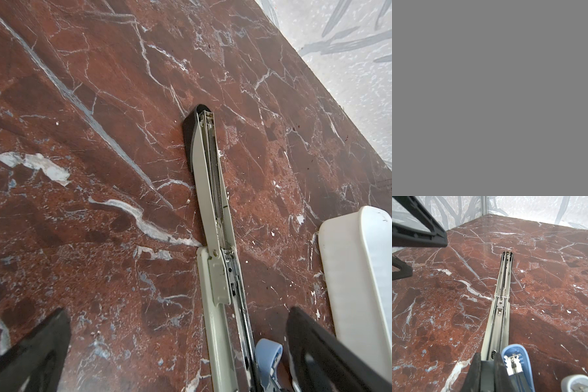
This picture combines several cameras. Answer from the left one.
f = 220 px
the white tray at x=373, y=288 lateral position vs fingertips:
Right: 24.2 cm.
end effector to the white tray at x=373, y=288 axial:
12.9 cm.
